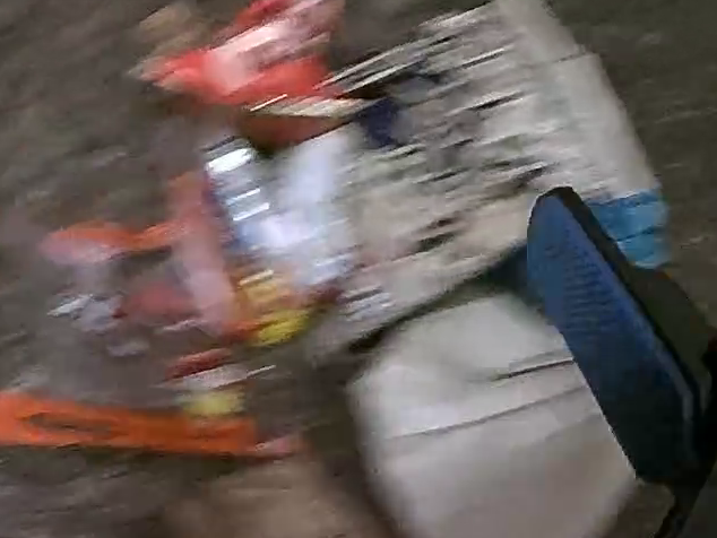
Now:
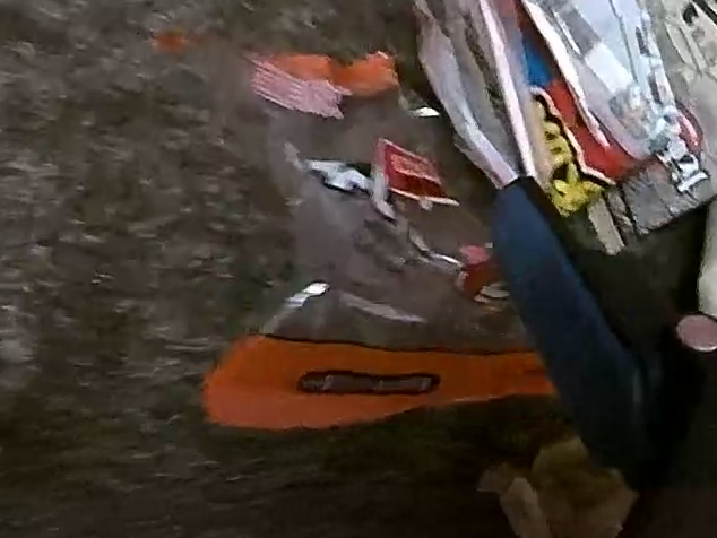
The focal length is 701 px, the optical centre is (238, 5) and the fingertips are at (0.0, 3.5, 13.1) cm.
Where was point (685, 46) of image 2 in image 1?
[372, 208]
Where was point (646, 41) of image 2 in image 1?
[336, 206]
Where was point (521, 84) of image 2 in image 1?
[216, 248]
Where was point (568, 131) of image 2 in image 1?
[267, 279]
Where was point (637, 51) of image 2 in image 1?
[326, 214]
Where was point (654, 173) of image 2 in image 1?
[336, 306]
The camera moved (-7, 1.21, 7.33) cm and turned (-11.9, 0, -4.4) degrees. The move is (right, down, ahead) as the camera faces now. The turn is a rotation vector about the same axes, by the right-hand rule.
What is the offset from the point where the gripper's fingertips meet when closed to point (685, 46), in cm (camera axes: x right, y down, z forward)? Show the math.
Same point in image 1: (372, 208)
Lens distortion: too large to triangulate
Depth ≈ 14.8 cm
Right of the camera ≈ 11.1 cm
Down from the camera ≈ 1.0 cm
Offset = (right, down, depth) - fingertips = (11.1, 1.0, 14.8) - (0.0, 3.5, 13.1) = (11.1, -2.5, 1.7) cm
Would the fingertips close on that exact spot? no
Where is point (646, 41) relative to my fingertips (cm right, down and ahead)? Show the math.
Same point in image 1: (336, 206)
Lens distortion: too large to triangulate
Depth ≈ 14.4 cm
Right of the camera ≈ 9.6 cm
Down from the camera ≈ 0.8 cm
Offset = (right, down, depth) - fingertips = (9.6, 0.8, 14.4) - (0.0, 3.5, 13.1) = (9.6, -2.7, 1.3) cm
Would the fingertips close on that exact spot? no
